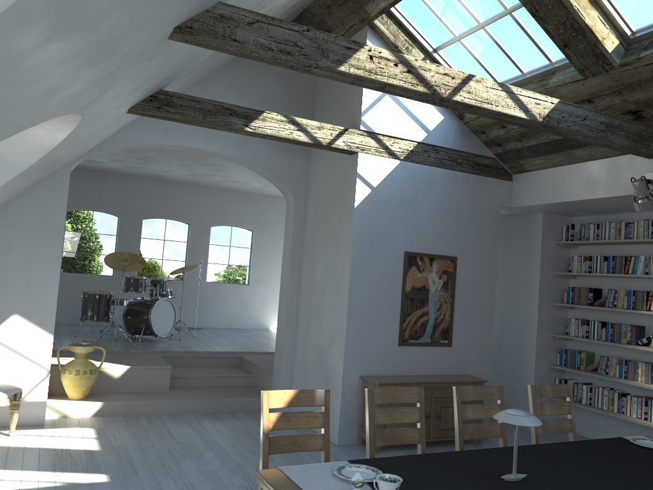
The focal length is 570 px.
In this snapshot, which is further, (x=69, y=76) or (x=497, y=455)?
(x=497, y=455)

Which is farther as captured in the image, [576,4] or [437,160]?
[437,160]

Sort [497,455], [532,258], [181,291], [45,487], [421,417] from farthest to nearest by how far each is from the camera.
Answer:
[181,291] > [532,258] > [45,487] > [421,417] > [497,455]

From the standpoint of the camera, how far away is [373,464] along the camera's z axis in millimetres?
3037

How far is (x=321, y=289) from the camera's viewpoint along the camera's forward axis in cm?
658

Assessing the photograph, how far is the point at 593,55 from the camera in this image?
16.0ft

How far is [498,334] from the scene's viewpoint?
305 inches

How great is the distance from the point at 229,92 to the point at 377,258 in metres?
2.68

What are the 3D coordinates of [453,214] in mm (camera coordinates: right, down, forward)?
(1480, -362, 6612)

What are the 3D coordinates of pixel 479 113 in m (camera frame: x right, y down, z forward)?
(1.20, -1.03, 4.44)

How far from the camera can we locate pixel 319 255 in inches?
264

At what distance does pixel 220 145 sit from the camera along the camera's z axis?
6697 mm

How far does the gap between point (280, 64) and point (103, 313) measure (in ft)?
20.8

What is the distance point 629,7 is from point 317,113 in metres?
3.60

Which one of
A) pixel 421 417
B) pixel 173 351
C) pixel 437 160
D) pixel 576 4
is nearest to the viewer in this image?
pixel 421 417

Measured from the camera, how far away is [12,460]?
4739mm

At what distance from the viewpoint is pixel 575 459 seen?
3416mm

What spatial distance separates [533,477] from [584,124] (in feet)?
10.0

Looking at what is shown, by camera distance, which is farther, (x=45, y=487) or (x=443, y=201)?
(x=443, y=201)

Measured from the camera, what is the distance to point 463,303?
6.66 m

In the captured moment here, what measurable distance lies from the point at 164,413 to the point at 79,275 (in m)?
5.16

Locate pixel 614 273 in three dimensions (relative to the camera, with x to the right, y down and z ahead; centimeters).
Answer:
(339, 33, 666)

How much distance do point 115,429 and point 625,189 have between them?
18.8 ft
